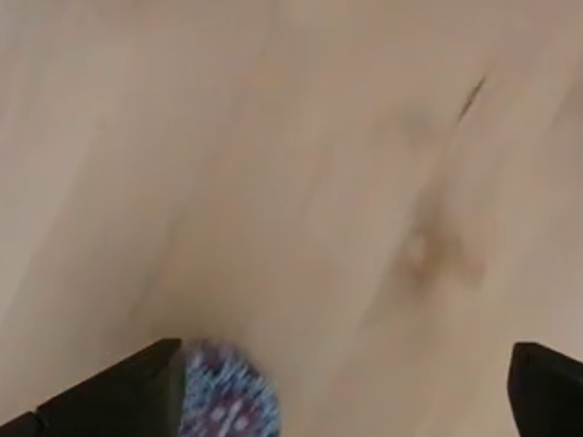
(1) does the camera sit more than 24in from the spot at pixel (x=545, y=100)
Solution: No
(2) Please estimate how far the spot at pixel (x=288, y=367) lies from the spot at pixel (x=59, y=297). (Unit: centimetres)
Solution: My estimate is 10.4cm.
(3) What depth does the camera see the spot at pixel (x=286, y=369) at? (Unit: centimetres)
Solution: About 26.7cm from the camera.
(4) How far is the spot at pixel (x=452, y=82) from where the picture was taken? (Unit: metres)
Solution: The depth is 0.288m.
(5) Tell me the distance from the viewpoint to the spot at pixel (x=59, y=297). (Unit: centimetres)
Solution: The camera is 24.9cm from the spot at pixel (x=59, y=297).
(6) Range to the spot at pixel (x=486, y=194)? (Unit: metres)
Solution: Approximately 0.289m.
